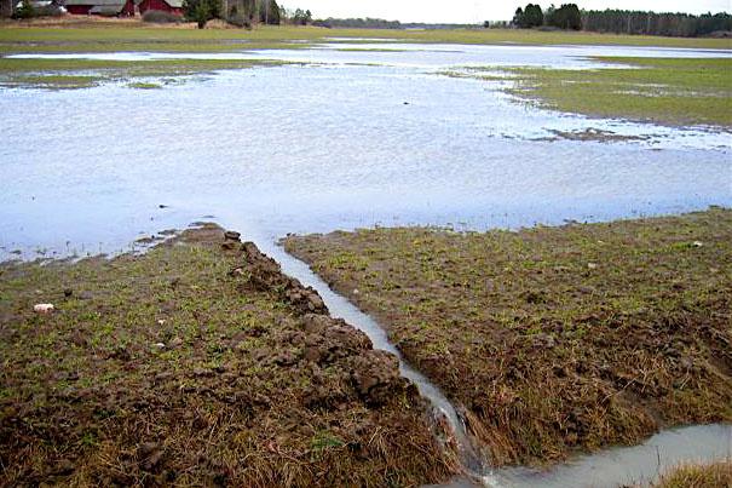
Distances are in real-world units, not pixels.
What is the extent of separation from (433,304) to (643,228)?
5.75 metres

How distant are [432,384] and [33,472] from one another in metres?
3.99

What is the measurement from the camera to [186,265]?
11219mm

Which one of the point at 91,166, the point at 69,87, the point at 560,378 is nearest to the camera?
the point at 560,378

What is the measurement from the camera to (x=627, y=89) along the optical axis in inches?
1484

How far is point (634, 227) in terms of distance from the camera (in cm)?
1386

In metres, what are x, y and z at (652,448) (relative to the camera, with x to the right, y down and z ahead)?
(2.84, 2.03, 7.61)

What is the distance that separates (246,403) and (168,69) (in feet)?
130

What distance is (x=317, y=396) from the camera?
7.59m

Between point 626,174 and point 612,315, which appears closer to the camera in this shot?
point 612,315

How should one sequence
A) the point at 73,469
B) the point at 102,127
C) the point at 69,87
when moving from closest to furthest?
the point at 73,469, the point at 102,127, the point at 69,87

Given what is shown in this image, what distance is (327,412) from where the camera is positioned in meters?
7.46

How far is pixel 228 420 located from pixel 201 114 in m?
21.3

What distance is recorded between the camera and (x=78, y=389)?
7426 mm

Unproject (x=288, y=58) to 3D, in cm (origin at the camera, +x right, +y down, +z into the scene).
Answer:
(-576, -1377, 5712)

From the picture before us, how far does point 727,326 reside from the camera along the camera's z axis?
953cm

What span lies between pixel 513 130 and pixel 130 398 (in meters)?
19.7

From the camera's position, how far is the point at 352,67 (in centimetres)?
5122

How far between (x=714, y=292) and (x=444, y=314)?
390cm

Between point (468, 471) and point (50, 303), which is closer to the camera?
point (468, 471)

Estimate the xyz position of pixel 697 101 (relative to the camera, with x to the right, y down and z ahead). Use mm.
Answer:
(14493, -6241, 33562)

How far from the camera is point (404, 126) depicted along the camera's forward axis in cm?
2544
